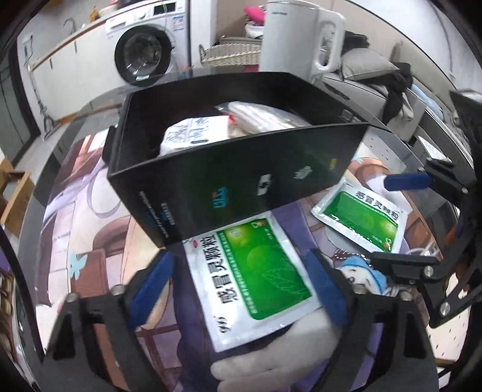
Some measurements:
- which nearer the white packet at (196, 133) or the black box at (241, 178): The black box
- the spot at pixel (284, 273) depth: 11.8 cm
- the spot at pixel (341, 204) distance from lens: 15.0 cm
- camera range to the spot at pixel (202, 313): 10.0 cm
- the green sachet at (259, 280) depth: 11.4 cm
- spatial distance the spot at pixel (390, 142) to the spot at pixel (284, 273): 38.8 cm
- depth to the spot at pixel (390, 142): 28.9 cm
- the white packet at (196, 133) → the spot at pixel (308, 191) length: 10.3 cm
